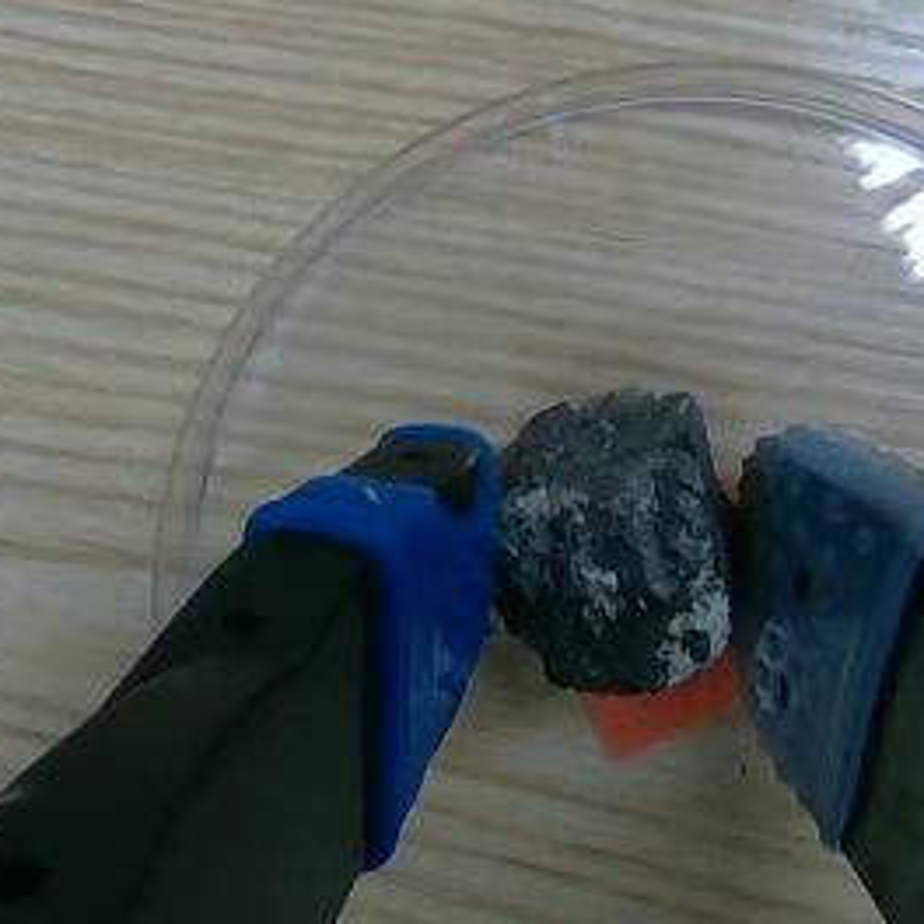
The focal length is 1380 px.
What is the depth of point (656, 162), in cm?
13.0
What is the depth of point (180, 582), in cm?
13.5
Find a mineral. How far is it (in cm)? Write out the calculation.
Location: (610, 540)
Opposite edges: (605, 394), (619, 694)
Apparent size = √((619 - 605)² + (694 - 394)²) = 300 px
Real size ≈ 3.0 cm
Distance from the camera = focal length · real size / apparent size = 1380 · 3.0 / 300 = 13.8 cm
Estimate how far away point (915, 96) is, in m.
0.128
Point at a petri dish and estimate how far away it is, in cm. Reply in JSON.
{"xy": [383, 306], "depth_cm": 13.2}
